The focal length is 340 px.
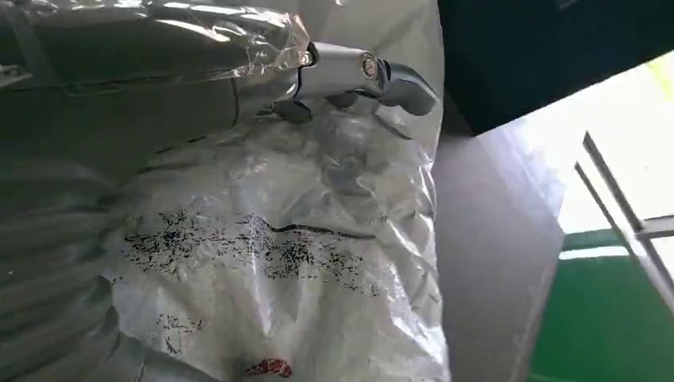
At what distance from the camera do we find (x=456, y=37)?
0.800 ft
